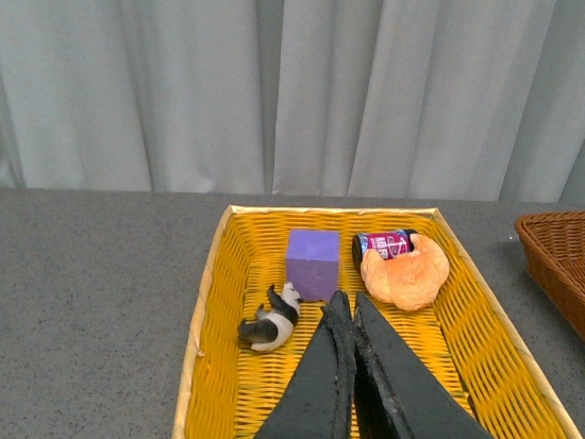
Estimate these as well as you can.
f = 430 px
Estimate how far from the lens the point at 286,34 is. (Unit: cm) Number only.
54.0

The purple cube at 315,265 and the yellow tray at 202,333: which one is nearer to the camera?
yellow tray

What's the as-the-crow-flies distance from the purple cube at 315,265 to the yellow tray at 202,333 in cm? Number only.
14.2

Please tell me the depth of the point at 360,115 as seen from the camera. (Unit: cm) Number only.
63.3

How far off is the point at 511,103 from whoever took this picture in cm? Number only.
62.7

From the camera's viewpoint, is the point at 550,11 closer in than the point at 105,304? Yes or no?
No.

